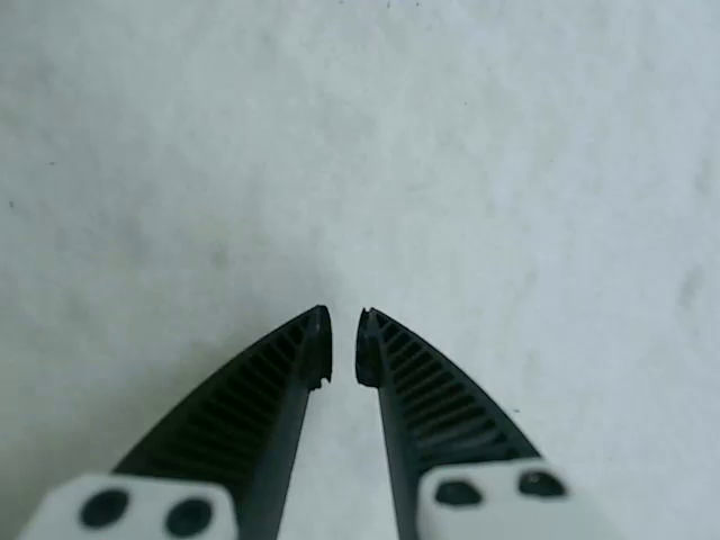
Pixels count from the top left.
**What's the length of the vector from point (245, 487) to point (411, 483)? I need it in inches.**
1.1 inches.

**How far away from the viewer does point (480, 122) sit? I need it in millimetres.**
171 millimetres.

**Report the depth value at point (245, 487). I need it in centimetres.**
7.9 centimetres.

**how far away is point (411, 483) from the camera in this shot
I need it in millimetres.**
86 millimetres.

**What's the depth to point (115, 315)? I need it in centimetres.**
14.4 centimetres.

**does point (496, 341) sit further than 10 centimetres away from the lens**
Yes.

